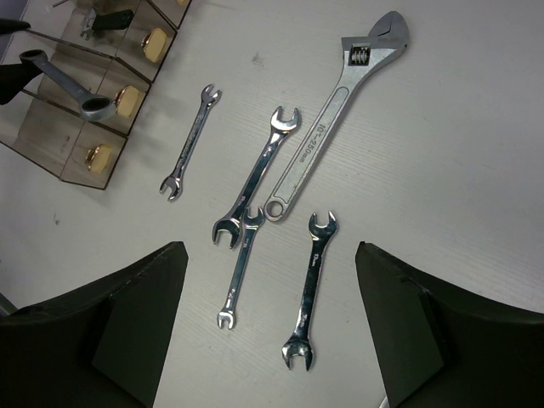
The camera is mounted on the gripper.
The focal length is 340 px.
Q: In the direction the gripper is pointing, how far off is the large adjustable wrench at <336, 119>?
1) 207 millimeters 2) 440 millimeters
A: 1
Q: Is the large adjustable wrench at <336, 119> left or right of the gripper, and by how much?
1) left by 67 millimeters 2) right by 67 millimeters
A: 2
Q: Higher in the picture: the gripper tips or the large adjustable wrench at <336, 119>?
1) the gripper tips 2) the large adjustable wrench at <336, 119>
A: 2
